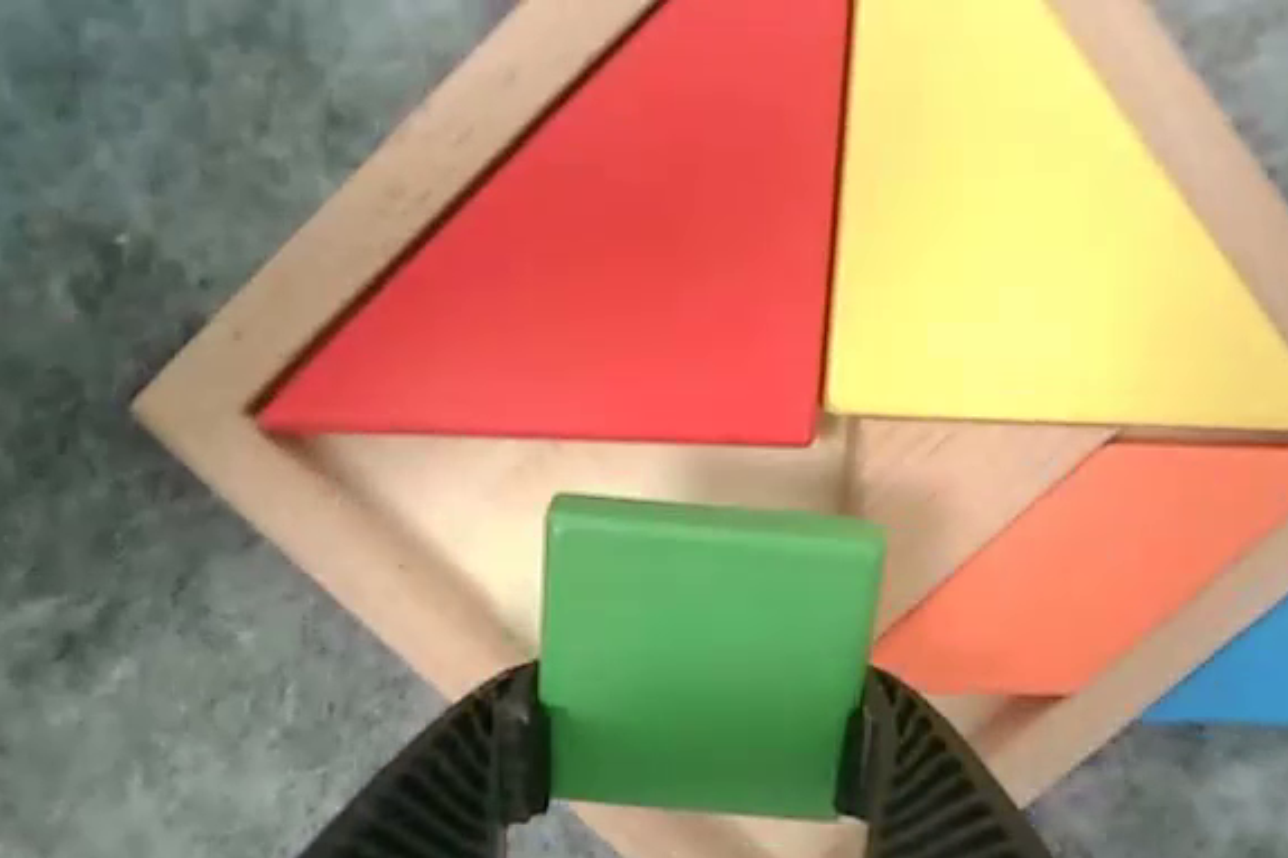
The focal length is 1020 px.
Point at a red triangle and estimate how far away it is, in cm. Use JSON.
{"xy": [626, 290], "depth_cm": 12.3}
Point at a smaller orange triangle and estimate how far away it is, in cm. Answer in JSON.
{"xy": [1127, 538], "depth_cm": 13.6}
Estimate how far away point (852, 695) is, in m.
0.11
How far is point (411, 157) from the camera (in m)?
0.12
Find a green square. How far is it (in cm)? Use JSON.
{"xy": [704, 628], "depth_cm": 11.1}
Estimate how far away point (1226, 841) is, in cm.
16.0
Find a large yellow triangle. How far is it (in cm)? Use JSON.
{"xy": [1033, 278], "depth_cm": 12.6}
